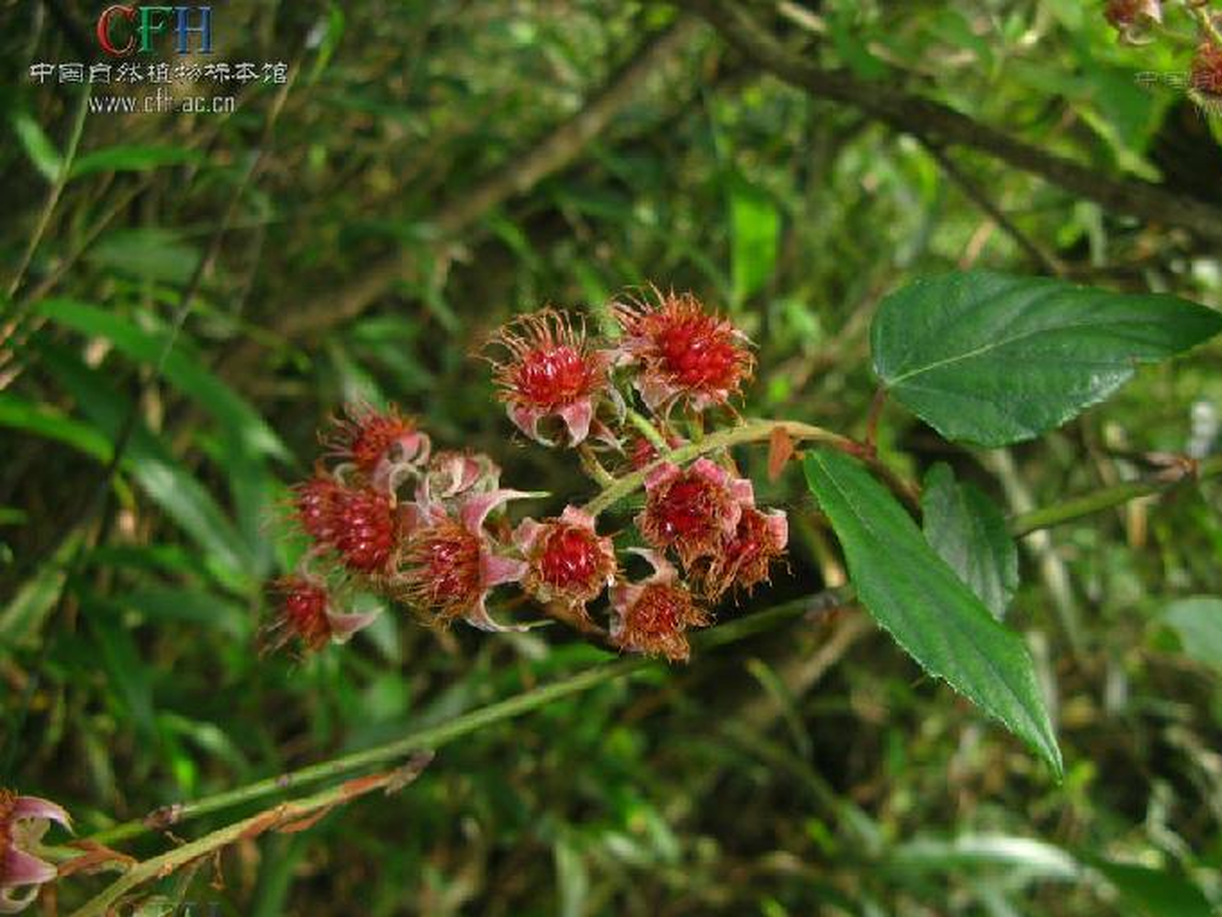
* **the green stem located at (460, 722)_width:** 0.2 cm.
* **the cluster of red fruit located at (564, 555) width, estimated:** 4.4 cm.
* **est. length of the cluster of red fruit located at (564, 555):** 6.5 cm.
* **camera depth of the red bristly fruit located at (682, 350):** 21.1 cm.
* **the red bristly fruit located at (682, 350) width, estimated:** 2.0 cm.
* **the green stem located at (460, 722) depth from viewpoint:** 20.5 cm.
